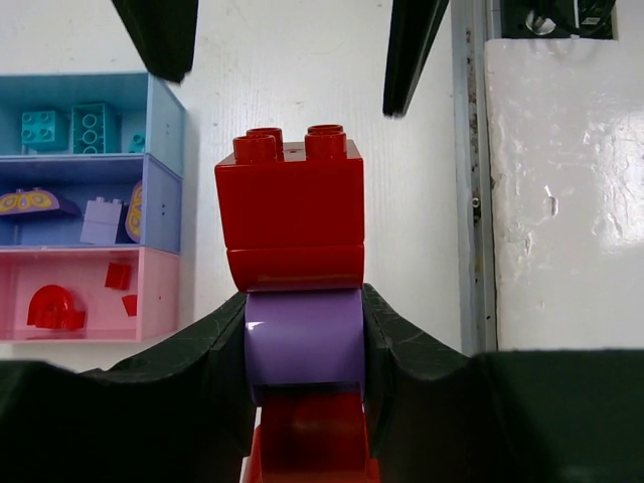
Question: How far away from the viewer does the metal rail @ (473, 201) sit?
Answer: Roughly 38.6 cm from the viewpoint.

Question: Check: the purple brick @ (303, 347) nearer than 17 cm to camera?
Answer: yes

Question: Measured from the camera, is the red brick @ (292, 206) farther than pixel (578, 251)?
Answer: no

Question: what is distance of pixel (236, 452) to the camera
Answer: Somewhere near 10.2 cm.

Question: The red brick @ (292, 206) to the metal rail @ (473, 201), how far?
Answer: Looks like 33.8 cm.

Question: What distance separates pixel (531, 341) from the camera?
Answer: About 36.1 cm.

